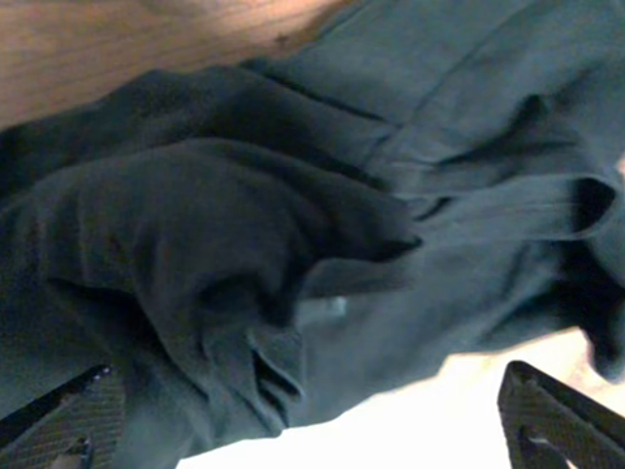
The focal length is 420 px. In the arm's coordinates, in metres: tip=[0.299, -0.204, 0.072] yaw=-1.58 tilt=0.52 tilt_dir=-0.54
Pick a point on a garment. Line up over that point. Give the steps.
Garment: at (315, 219)
Where the gripper would land: (265, 342)
Error right in the image: about 0.016 m
Error up in the image: about 0.038 m
Image right, in the arm's axes = (cos(yaw), sin(yaw)) = (cos(-1.58), sin(-1.58)) = (-0.009, -1.000)
Image up, in the arm's axes = (-sin(yaw), cos(yaw)) = (1.000, -0.009)
Move = error right * image right + error up * image up = 0.016 * (-0.009, -1.000) + 0.038 * (1.000, -0.009) = (0.038, -0.016) m
Goal = tip + move = (0.299, -0.204) + (0.038, -0.016) = (0.337, -0.220) m
Distance to move = sqrt(0.038^2 + (-0.016)^2) = 0.041 m
Lined up already (within 0.02 m)? 0.041 >= 0.02, so no
